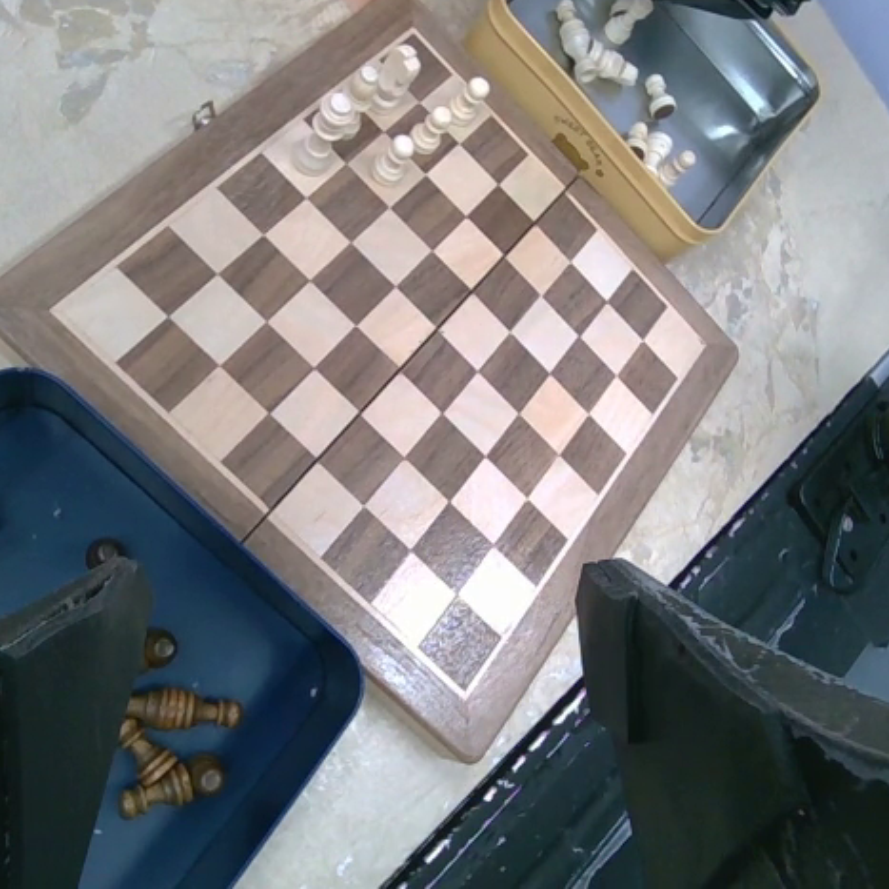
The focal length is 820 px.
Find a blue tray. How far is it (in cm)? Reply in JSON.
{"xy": [19, 452], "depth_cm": 33.2}
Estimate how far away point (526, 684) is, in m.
0.380
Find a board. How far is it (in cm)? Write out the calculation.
Location: (400, 360)
Edge pixels: (180, 147), (616, 545)
Size in pixels = sqrt((616 - 180)^2 + (545 - 147)^2) = 590 px
True size ≈ 28.4 cm
Distance from the camera = focal length * true size / size in pixels = 820 * 28.4 / 590 = 39.5 cm
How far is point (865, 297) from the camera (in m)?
0.585
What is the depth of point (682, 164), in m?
0.495
